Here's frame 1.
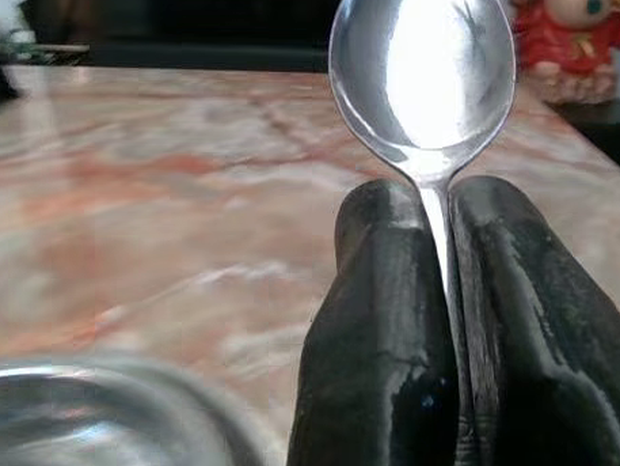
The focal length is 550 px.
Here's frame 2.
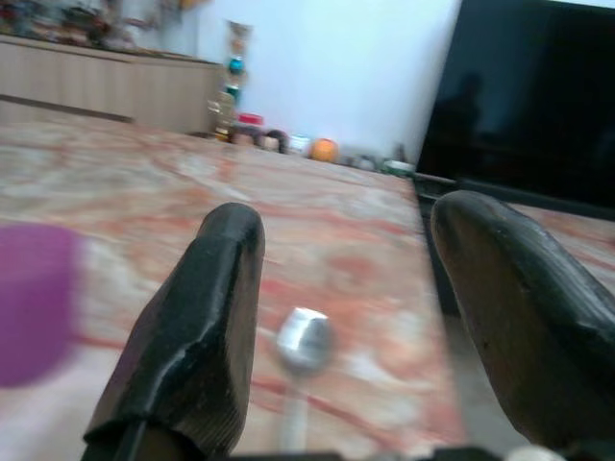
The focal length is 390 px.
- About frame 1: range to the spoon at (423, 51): 0.113 m
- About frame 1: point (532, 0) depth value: 1.193 m
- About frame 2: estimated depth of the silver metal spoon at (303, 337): 0.286 m
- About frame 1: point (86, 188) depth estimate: 0.452 m
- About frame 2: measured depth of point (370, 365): 0.293 m
